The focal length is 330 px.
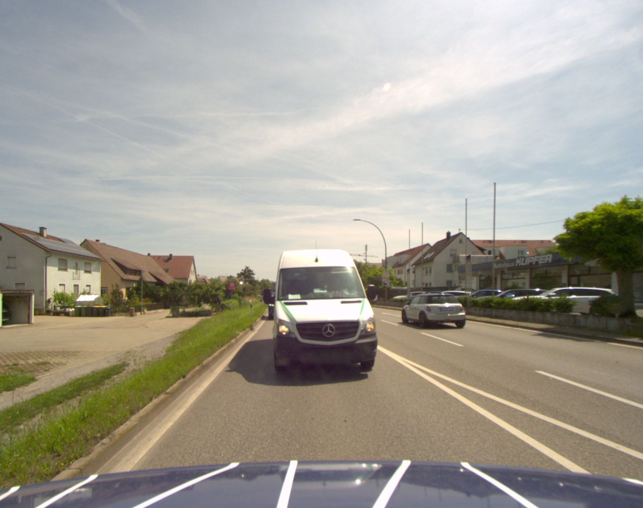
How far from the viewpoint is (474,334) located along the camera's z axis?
1234cm

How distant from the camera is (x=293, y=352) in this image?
550cm

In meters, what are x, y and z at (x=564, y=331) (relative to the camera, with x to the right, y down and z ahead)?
(8.34, 2.75, 12.09)

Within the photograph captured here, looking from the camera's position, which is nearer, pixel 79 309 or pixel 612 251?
pixel 612 251

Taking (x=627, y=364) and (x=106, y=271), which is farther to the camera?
(x=106, y=271)

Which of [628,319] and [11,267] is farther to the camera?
[11,267]

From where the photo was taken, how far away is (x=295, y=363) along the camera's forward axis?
5.55m

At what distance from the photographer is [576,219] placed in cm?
1265

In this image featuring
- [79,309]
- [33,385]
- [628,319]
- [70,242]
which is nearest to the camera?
[33,385]

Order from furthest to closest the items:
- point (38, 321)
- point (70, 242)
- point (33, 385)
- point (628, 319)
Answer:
point (70, 242)
point (38, 321)
point (628, 319)
point (33, 385)

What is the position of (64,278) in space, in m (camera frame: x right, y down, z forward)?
(-28.51, 2.65, 34.48)

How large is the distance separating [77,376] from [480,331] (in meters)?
13.4

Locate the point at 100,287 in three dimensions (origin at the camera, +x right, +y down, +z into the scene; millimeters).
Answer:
(-29433, 4458, 41653)

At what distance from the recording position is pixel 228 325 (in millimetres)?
14742

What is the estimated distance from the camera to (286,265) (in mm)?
7378

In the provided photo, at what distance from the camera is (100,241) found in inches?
2019

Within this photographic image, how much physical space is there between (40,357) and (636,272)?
20.0 meters

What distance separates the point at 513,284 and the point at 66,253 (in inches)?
1997

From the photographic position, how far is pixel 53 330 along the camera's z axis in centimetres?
1961

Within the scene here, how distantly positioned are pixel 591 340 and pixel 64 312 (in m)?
39.8

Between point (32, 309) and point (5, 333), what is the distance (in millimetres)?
5200

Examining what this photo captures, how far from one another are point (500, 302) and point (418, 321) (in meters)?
5.57

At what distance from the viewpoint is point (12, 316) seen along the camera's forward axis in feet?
71.2
